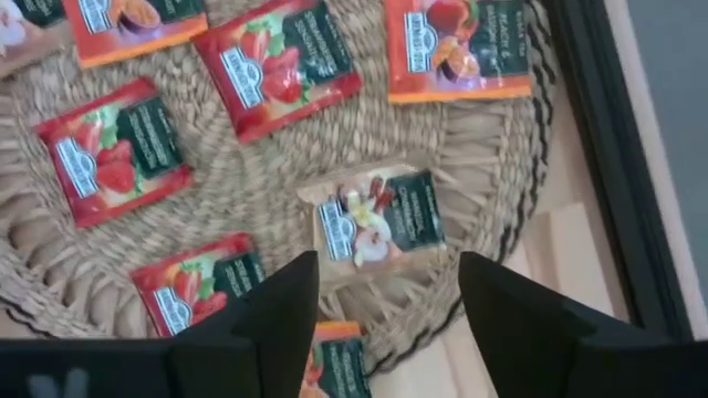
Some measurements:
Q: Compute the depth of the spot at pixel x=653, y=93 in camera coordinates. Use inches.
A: 8.3 in
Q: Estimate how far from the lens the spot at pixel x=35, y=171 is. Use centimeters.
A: 21.1 cm
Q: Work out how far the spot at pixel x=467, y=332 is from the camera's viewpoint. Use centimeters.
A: 21.8 cm
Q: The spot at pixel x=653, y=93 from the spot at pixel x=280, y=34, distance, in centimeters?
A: 22.0 cm
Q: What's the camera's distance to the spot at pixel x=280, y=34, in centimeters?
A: 19.8 cm
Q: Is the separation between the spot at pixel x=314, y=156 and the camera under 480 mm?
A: yes
